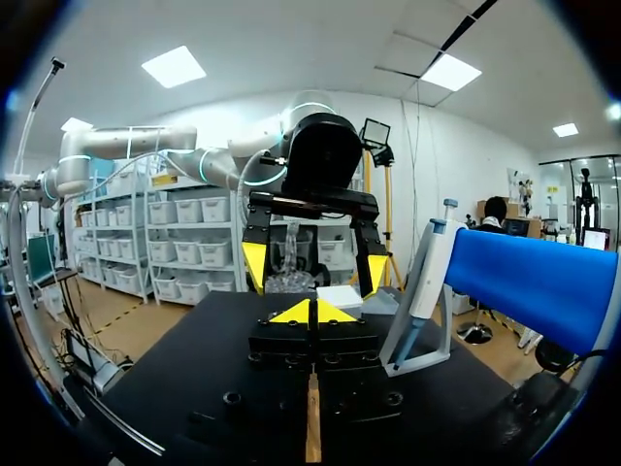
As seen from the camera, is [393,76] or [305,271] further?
[393,76]

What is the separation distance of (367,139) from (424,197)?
1326 millimetres

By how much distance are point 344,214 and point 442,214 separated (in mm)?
2807

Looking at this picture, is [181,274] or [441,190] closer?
[181,274]

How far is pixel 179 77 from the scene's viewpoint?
143.2cm

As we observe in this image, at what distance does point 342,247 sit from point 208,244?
123.3 cm

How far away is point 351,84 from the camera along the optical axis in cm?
209.0

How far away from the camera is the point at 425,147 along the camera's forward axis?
93.35 inches

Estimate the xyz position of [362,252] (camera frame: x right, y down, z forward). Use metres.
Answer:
(0.044, 0.024, 0.184)

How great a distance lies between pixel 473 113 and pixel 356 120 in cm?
211.1

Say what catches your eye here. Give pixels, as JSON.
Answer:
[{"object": "blue stand", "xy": [529, 282]}]

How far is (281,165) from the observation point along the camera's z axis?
9.72 inches

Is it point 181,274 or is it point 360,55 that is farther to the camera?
point 181,274

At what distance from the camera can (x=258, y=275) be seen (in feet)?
0.47

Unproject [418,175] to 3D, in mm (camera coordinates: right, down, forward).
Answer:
(1362, -674, 2380)

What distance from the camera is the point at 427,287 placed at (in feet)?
0.66

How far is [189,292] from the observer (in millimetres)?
1755

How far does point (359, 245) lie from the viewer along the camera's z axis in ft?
0.64
